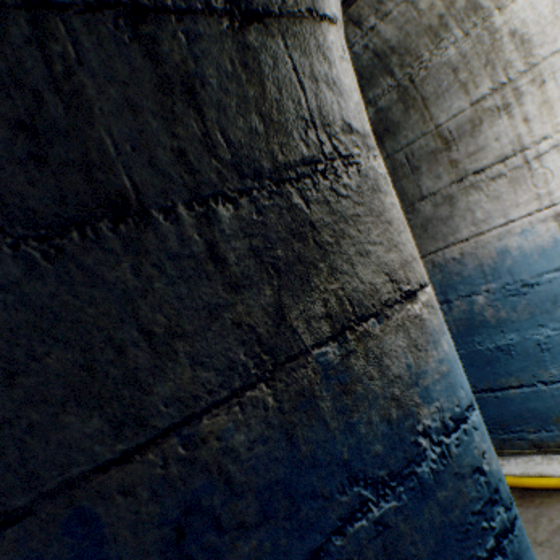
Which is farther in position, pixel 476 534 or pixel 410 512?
pixel 476 534

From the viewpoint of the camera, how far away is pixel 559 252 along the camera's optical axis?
281 cm

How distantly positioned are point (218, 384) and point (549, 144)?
253cm

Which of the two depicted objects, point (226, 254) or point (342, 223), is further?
point (342, 223)

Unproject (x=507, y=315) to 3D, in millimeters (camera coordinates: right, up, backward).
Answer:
(1388, -232, -3100)

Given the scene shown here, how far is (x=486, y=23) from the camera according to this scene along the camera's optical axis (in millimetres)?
2742

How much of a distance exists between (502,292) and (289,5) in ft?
7.84

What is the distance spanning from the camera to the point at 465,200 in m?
3.13

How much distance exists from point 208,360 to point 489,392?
295 centimetres

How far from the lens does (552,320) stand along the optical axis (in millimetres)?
2912

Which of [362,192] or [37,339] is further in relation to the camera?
[362,192]

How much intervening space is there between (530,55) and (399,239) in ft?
6.42

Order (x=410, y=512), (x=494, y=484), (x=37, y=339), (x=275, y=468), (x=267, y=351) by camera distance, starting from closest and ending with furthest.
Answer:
(x=37, y=339) < (x=275, y=468) < (x=267, y=351) < (x=410, y=512) < (x=494, y=484)

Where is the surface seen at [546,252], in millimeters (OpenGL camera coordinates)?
(1472, 133, -2857)

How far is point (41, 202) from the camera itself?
2.56 ft

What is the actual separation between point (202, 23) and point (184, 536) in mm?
913

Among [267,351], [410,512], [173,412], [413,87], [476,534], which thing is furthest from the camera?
[413,87]

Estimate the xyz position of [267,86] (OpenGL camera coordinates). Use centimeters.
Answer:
(-2, 38, -112)

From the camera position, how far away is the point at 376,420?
106cm

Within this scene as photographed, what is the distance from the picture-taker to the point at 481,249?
3.12m

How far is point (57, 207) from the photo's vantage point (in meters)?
0.79

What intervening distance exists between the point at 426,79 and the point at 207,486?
2.83 metres

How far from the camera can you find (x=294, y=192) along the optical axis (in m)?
1.10
